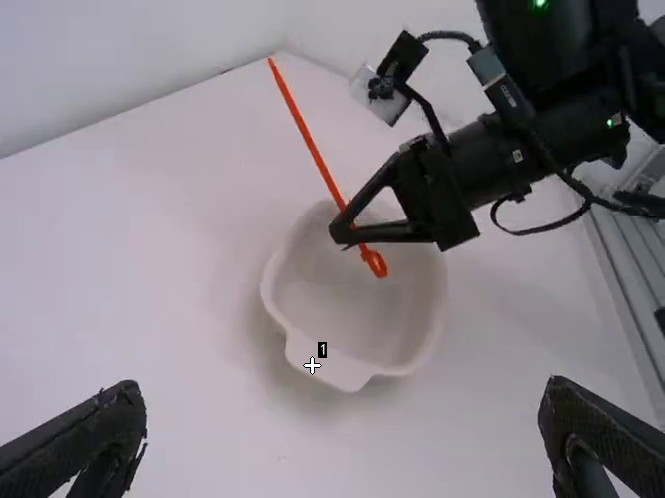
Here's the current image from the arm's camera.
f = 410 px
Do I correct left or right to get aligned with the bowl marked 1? Left.
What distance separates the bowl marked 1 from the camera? 262 millimetres.
